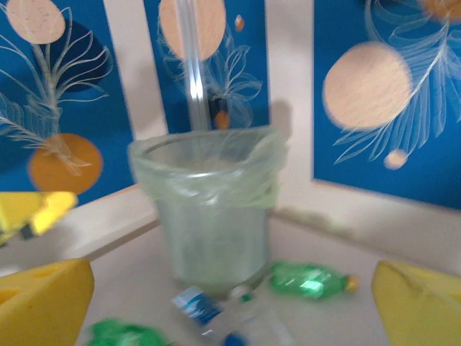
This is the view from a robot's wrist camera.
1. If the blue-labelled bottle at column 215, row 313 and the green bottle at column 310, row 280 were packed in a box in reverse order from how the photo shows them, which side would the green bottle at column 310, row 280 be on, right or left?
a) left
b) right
a
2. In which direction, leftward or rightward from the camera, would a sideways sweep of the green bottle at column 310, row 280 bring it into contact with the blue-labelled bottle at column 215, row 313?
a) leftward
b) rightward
a
